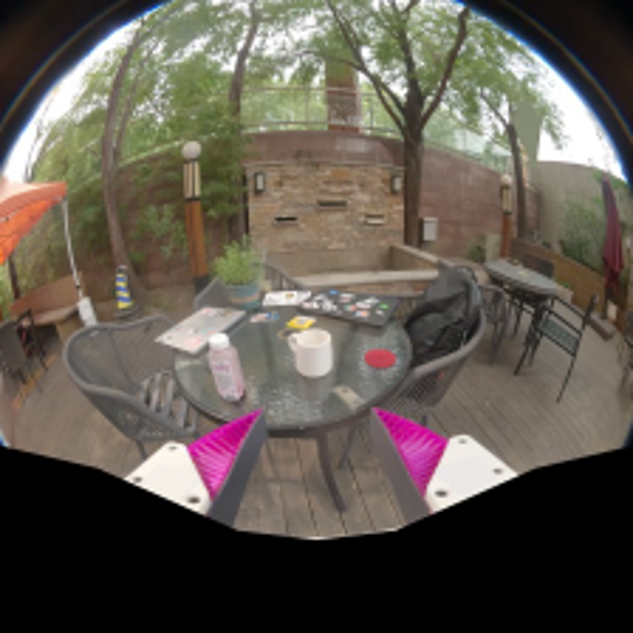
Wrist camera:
For the log: distance between the squat white cylindrical cup at [312, 351] and pixel [340, 159] (m)? Just the number. 3.74
For the log: distance between the small red bowl-like dish at [382, 360] and pixel [459, 210] (m)? Just the number. 4.78
For the log: distance between pixel [433, 120] and pixel [495, 204] (m)? Just the number. 2.47
For the log: distance between pixel [312, 125] and pixel [501, 348] (m)? Just the number. 3.95
Is the small red bowl-like dish at [382, 360] nearer to the camera than the squat white cylindrical cup at [312, 351], or the other way round? squat white cylindrical cup
Is pixel [340, 159] located more distant from the camera compared to pixel [459, 210]? Write 1 for yes and 0 for no. 0
